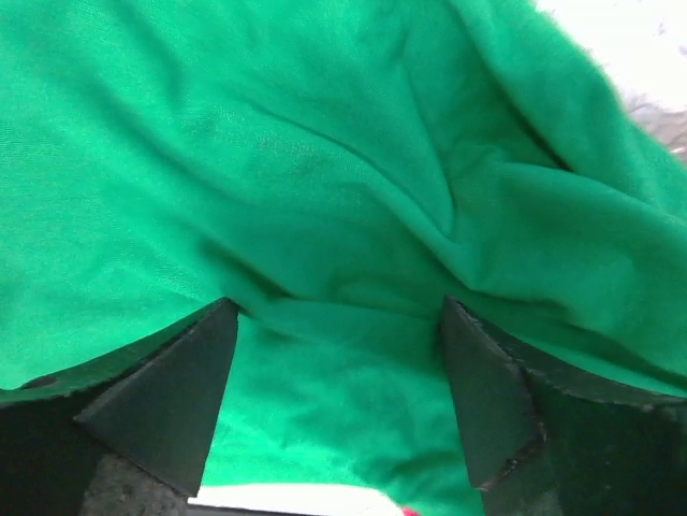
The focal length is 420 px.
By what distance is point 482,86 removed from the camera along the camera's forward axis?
0.13 m

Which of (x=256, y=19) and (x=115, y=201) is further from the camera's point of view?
(x=115, y=201)

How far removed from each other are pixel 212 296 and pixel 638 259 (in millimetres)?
147

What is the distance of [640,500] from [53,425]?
0.08m

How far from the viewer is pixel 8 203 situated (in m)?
0.15

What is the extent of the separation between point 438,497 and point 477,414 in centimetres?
8.6

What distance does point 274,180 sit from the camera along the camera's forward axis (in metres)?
0.14

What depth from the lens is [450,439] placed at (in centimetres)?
16.3

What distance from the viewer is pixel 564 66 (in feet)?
0.42

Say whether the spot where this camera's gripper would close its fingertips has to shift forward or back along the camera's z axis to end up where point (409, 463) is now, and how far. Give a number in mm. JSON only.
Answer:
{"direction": "forward", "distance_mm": 21}

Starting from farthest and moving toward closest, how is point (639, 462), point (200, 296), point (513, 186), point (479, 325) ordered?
point (200, 296) > point (513, 186) > point (479, 325) > point (639, 462)

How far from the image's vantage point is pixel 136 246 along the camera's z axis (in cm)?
15.5

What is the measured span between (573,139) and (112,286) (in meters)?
0.17

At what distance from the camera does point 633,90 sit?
15.1 centimetres

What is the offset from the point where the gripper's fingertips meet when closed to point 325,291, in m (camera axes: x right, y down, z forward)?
(-0.004, -0.006, 0.004)

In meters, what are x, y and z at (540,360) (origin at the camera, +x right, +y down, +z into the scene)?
(0.040, 0.022, 0.090)

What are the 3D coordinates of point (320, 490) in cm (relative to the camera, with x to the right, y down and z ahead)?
(-1.9, 14.1, 25.2)

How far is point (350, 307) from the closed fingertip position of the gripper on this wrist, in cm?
0.5

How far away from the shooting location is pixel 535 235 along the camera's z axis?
0.458 ft

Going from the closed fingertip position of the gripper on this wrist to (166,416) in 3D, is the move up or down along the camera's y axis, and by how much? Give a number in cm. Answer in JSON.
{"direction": "down", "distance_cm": 1.8}

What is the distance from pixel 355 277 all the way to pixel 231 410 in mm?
80

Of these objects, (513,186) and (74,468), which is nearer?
(74,468)

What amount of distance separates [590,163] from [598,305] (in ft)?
0.15

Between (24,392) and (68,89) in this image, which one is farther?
(68,89)

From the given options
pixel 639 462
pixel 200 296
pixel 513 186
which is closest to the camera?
pixel 639 462

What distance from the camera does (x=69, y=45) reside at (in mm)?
125

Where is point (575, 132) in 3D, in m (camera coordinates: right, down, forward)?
(0.069, -0.038, 0.129)
